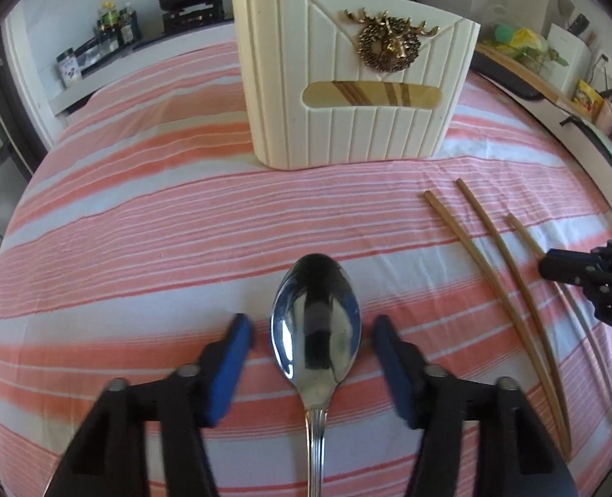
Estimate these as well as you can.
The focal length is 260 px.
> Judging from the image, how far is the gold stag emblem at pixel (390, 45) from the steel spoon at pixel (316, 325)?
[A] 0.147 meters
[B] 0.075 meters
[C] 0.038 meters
A
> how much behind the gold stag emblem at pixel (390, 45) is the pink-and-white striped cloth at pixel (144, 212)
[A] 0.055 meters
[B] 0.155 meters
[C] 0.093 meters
A
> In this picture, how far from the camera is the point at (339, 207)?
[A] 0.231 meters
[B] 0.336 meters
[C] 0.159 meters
C
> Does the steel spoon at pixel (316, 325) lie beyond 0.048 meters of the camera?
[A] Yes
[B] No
A
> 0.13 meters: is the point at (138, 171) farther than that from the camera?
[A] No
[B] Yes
B
